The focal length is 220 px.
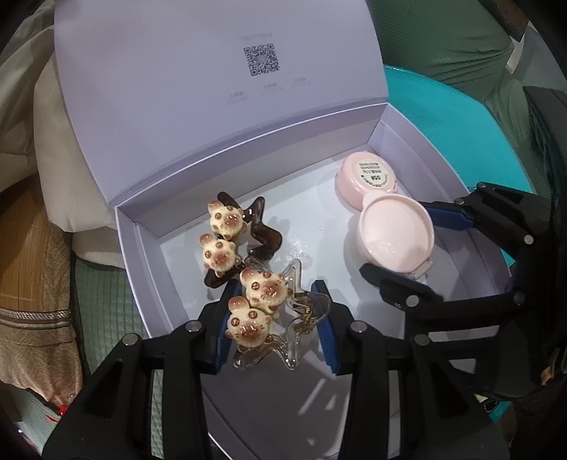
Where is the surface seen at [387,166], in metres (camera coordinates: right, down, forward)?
(0.085, -0.052, 0.151)

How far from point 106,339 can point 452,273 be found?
289 mm

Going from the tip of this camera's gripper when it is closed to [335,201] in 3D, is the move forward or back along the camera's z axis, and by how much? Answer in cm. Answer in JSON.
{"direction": "forward", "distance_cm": 3.2}

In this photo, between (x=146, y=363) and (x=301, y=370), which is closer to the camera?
(x=146, y=363)

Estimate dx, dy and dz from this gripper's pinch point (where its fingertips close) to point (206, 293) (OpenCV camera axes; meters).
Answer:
(-0.047, 0.005, 0.001)

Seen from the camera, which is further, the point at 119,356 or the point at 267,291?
the point at 267,291

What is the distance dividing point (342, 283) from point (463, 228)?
0.101 metres

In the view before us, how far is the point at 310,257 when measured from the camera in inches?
5.65

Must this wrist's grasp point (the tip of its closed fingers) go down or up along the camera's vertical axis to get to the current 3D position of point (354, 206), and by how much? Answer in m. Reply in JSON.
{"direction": "up", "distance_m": 0.054}

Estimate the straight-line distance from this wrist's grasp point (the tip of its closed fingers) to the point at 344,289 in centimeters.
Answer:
4.5

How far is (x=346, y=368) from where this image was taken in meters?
0.062

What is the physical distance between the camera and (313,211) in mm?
158

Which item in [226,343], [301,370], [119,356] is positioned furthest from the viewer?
[301,370]

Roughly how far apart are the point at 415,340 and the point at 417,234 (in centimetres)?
8.7

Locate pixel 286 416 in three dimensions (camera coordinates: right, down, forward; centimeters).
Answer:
(0.5, 11.8, 10.2)

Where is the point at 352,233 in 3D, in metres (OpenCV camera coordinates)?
(0.054, 0.000, 0.155)

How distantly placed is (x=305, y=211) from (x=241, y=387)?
129 millimetres

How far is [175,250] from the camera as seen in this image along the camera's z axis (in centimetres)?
14.2

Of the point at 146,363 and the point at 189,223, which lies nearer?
the point at 146,363

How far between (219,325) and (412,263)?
0.116 metres

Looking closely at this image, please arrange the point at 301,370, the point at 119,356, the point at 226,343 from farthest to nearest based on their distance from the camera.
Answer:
the point at 301,370, the point at 226,343, the point at 119,356

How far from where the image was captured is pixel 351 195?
15.2cm

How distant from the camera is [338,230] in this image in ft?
0.504

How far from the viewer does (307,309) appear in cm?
10.3

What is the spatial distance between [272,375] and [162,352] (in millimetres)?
77

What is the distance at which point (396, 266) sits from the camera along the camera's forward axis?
0.391ft

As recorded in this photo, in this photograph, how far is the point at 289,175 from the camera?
0.553 ft
